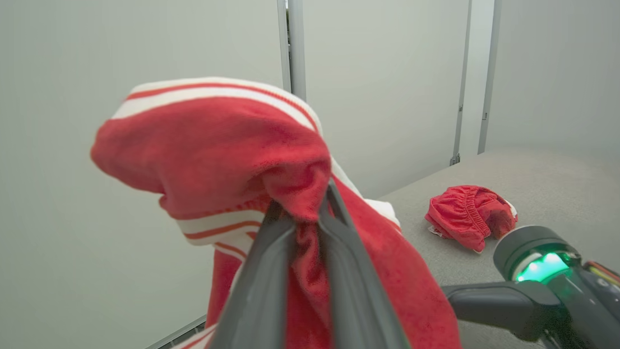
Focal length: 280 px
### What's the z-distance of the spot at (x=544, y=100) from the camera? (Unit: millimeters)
1072 millimeters from the camera.

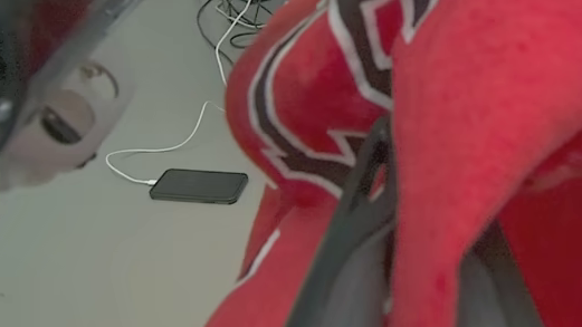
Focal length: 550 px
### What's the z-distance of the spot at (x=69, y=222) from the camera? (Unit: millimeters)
967 millimeters from the camera.

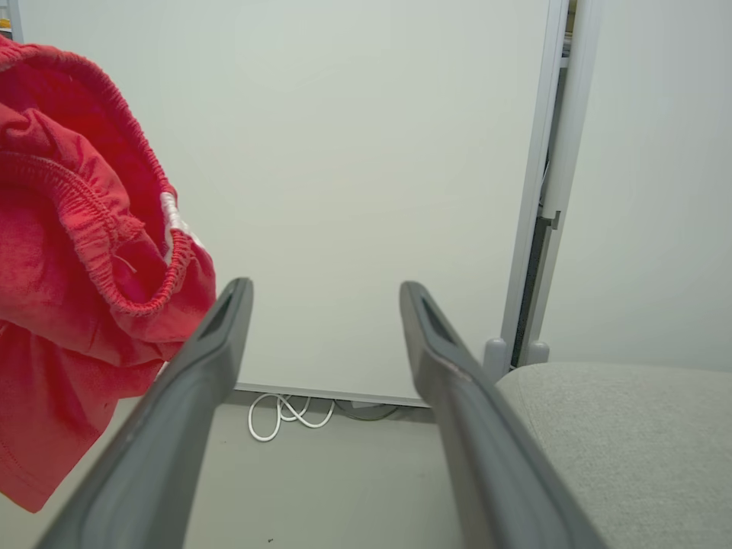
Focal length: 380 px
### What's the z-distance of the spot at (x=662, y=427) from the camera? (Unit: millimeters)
374 millimeters from the camera.

